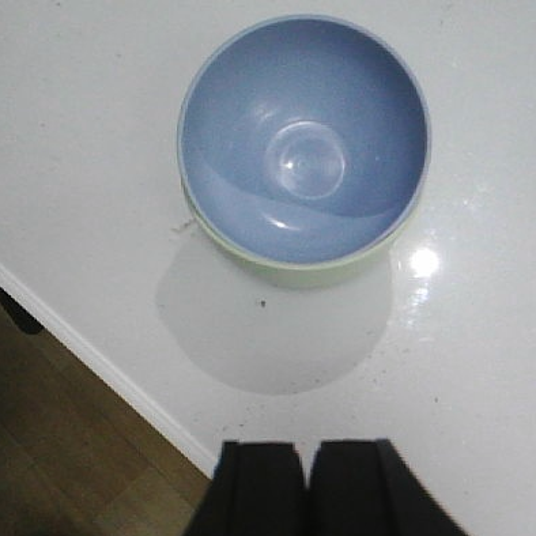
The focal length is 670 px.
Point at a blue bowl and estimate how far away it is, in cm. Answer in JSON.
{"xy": [304, 125], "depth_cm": 40.6}
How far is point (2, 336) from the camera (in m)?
1.179
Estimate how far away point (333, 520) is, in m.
0.095
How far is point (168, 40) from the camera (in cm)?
49.2
